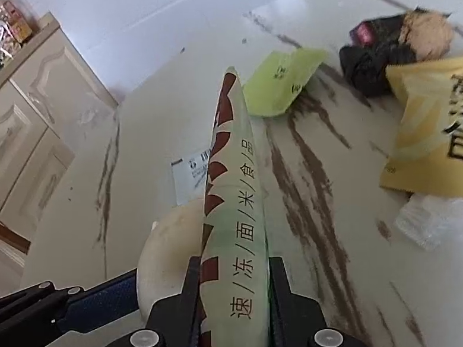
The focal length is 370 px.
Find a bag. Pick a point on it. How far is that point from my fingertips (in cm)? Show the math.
Where the fingertips would meet: pixel (235, 279), depth ≈ 12.9 cm
Bag: pixel (241, 223), depth ≈ 10.4 cm
Forward = object depth - fingertip depth = 10.4 - 12.9 = -2.5 cm
Right of the fingertips ≈ 0.2 cm
Down from the fingertips ≈ -2.3 cm
Straight-line distance = sqrt(forward^2 + right^2 + down^2) = sqrt((-2.5)^2 + 0.2^2 + (-2.3)^2) = 3.4 cm
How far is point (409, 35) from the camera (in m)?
0.227
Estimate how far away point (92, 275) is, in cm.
24.4
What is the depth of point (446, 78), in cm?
17.3
